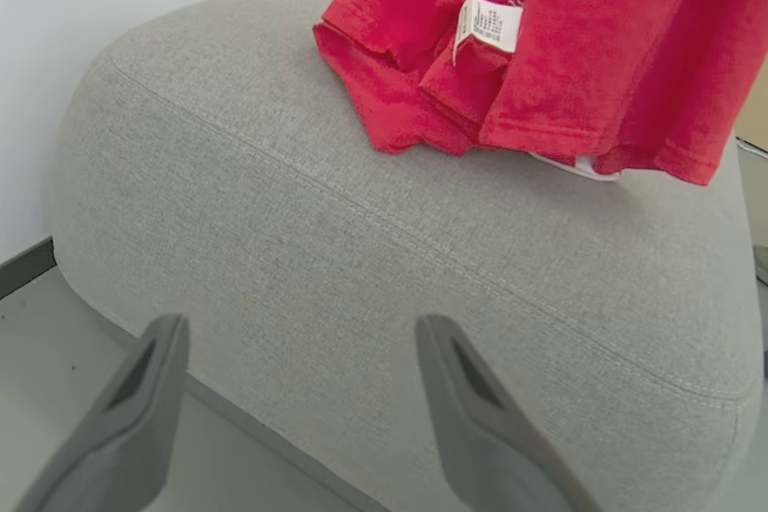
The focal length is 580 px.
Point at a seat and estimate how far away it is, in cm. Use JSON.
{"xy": [386, 256], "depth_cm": 35.0}
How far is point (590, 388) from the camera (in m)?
0.32
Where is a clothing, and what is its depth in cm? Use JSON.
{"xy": [621, 20], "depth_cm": 30.0}
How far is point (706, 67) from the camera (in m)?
0.30
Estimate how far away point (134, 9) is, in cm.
56.6
